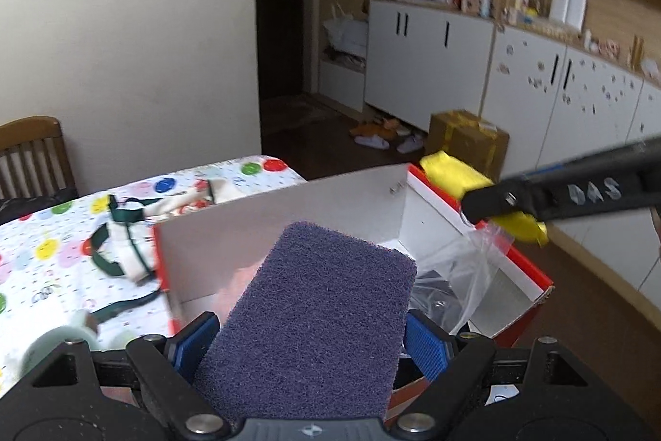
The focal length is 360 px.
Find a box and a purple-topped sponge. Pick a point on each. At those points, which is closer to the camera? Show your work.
Box: at (473, 141), depth: about 148.1 cm
Purple-topped sponge: at (310, 343), depth: about 11.9 cm
Compare the depths: 11.9 < 148.1
Closer to the camera: purple-topped sponge
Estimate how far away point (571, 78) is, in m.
1.167
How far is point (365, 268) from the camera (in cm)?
14.7
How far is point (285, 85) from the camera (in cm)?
287.5
